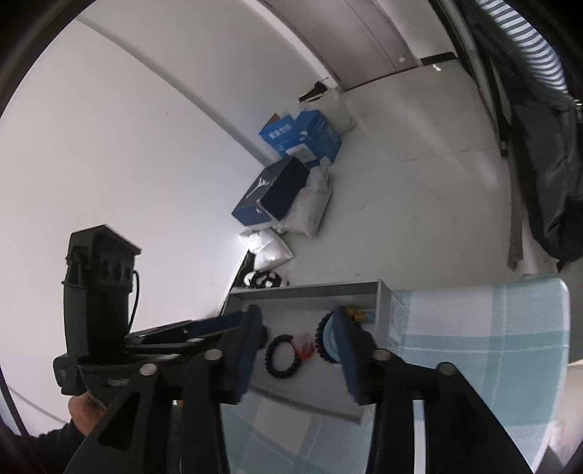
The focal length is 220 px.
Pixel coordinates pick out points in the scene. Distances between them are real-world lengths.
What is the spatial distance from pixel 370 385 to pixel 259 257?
994 millimetres

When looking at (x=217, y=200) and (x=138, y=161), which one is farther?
(x=217, y=200)

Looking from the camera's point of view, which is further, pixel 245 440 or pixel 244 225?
pixel 244 225

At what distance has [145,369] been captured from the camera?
6.2 cm

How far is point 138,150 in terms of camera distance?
718 mm

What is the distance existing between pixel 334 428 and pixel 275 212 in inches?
33.24

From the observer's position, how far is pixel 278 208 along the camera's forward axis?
3.068ft

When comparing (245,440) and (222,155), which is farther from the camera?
(222,155)

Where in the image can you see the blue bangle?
(331, 343)

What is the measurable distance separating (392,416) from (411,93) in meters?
1.709

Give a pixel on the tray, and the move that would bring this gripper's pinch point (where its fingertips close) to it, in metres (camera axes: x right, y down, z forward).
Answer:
[379, 291], offset (0.050, -0.012, 0.006)

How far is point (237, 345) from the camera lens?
8.4 cm

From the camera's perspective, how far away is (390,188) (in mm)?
836

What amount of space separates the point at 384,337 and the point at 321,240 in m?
0.815

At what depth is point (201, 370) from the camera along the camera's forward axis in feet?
0.220

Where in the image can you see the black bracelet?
(280, 356)

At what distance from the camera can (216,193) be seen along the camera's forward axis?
1.014 m

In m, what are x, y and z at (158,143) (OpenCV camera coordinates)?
(-0.633, -0.496, 0.782)

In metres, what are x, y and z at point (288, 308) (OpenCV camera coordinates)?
(-0.010, 0.060, 0.239)

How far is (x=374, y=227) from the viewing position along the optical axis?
2.613 ft
